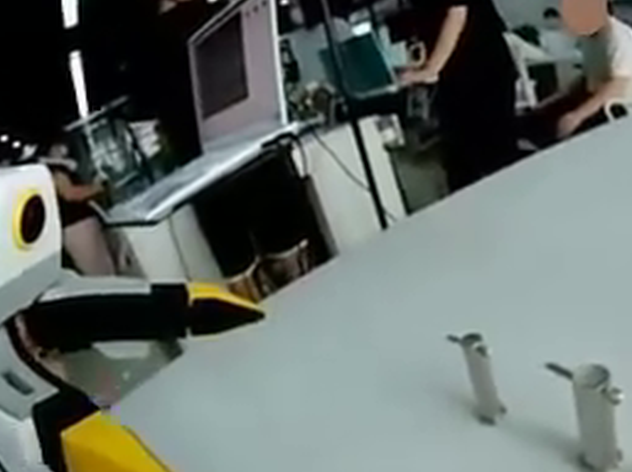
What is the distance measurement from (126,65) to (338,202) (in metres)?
3.112

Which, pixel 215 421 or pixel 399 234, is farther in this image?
pixel 399 234

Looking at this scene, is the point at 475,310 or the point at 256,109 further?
the point at 256,109

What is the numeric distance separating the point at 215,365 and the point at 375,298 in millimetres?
186

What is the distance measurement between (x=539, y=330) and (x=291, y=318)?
28.6 centimetres

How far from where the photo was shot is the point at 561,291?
41.5 cm

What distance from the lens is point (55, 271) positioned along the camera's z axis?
10.09 inches

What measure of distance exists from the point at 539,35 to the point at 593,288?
4.445 metres

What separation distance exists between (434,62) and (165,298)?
80.76 inches

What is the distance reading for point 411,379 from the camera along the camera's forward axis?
38.0 cm

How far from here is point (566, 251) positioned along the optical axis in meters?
0.483

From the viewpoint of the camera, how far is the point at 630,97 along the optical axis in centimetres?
215.0

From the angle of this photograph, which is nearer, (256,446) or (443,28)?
(256,446)

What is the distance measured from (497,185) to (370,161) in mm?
1390

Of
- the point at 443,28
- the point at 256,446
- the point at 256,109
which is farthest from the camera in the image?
the point at 443,28

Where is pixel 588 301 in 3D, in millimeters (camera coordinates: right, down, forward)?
(224, 49, 386)

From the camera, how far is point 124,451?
17.6 cm

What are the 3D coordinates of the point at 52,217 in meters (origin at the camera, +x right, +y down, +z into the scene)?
(-0.137, -0.017, 0.244)

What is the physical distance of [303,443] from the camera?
1.180 feet

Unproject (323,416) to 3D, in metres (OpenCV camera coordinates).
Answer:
(0.002, 0.135, 0.381)

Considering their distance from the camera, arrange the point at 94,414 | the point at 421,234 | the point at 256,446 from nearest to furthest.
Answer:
the point at 94,414, the point at 256,446, the point at 421,234

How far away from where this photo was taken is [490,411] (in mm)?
298

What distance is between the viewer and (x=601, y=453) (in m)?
0.220
